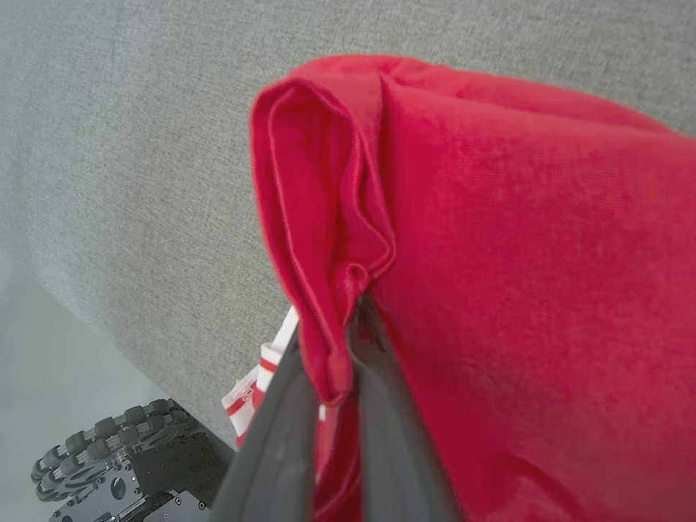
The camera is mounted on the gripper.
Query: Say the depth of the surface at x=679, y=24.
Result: ~10.3 cm.
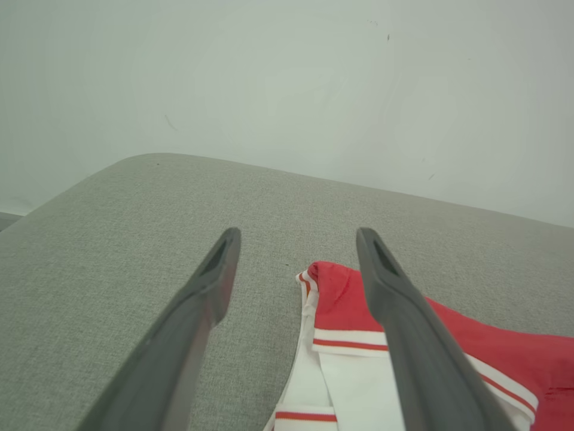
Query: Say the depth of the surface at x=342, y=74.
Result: ~53.1 cm.
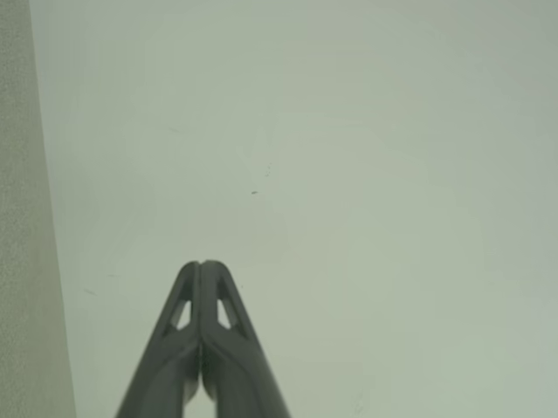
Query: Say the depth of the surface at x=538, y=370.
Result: ~69.9 cm.
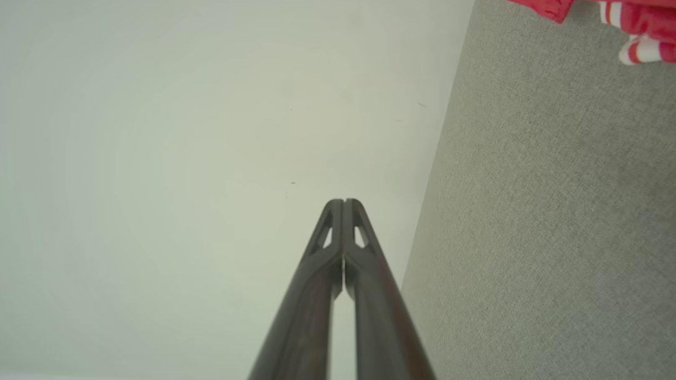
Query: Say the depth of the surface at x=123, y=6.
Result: ~43.0 cm.
